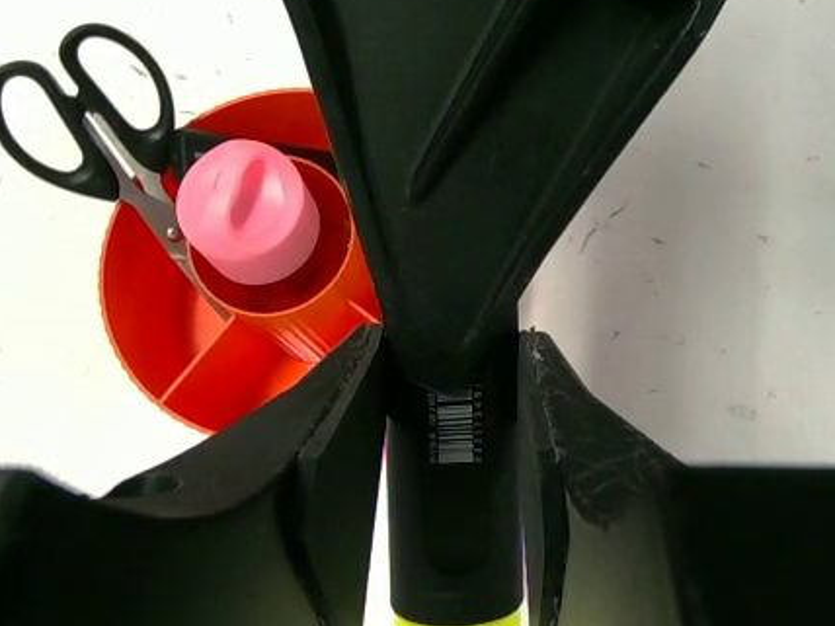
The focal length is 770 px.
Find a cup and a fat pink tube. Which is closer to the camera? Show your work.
Cup: pixel (164, 320), depth ≈ 33.4 cm
Fat pink tube: pixel (248, 207), depth ≈ 24.2 cm
Comparison: 24.2 < 33.4
Answer: fat pink tube
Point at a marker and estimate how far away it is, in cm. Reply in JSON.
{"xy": [451, 457], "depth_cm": 14.1}
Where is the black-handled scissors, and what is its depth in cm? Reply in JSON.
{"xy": [77, 116], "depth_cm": 29.0}
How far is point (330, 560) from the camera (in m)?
0.086
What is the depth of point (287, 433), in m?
0.092
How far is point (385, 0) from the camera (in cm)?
11.2
